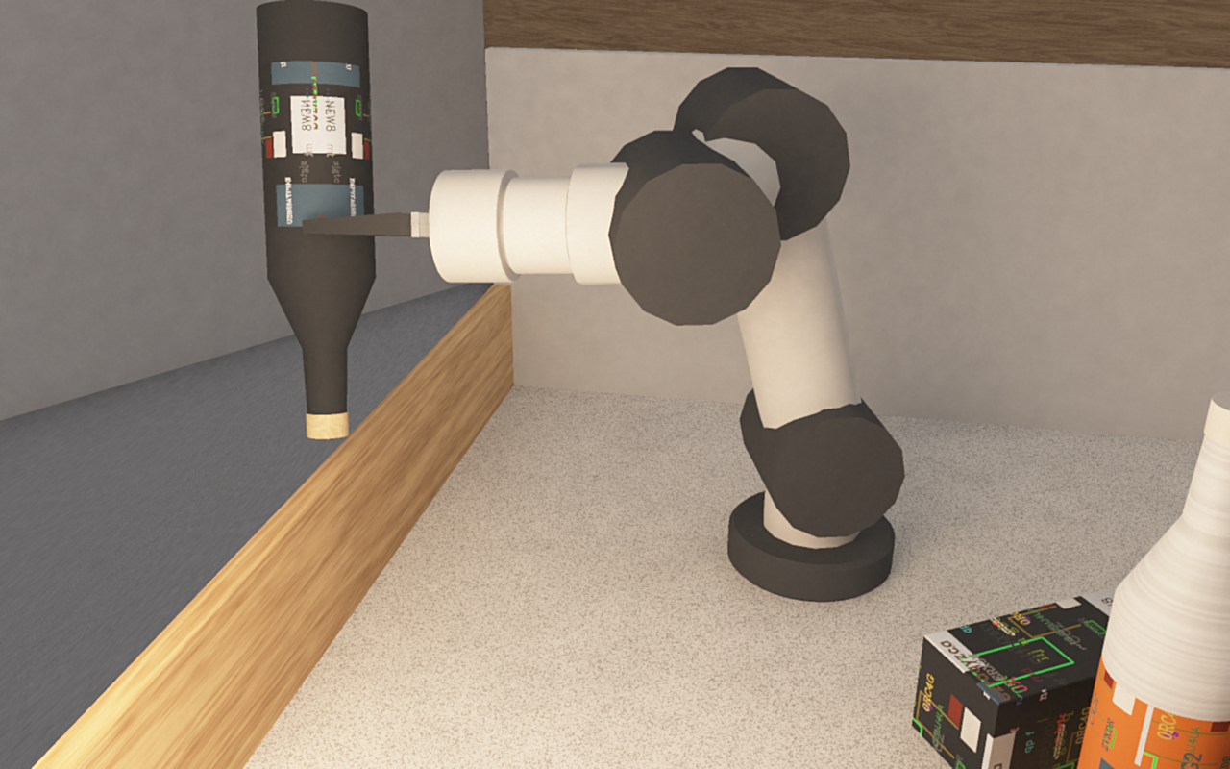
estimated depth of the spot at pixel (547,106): 117 cm.
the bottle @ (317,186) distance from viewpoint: 76 cm.
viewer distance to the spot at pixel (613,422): 121 cm.
